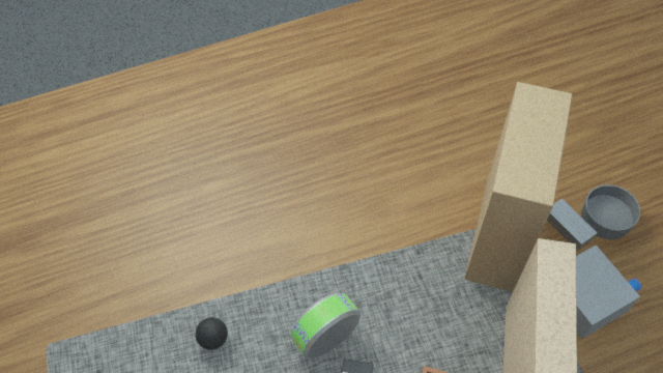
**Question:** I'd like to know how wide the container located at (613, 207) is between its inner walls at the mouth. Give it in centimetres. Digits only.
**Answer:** 6.9

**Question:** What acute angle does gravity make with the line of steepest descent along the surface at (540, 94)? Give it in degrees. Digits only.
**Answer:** 90

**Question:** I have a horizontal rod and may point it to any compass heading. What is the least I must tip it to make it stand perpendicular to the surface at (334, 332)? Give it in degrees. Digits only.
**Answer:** 0

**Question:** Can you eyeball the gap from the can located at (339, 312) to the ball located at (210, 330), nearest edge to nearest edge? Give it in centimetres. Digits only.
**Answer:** 8.2

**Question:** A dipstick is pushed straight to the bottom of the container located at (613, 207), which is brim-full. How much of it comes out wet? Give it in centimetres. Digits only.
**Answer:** 2.2

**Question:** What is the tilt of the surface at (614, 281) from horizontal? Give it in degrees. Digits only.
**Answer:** 0

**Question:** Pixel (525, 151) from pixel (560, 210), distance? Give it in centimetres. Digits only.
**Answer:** 22.4

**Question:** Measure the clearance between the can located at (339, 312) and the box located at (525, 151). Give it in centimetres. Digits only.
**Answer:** 15.4

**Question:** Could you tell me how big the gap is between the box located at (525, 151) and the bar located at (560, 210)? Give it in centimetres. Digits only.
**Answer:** 2.1

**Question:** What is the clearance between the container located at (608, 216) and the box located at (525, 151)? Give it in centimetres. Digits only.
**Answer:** 6.9

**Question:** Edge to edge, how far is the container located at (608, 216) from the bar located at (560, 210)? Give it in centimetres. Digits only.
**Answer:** 0.5

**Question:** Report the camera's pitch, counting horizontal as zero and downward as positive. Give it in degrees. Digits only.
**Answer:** 57

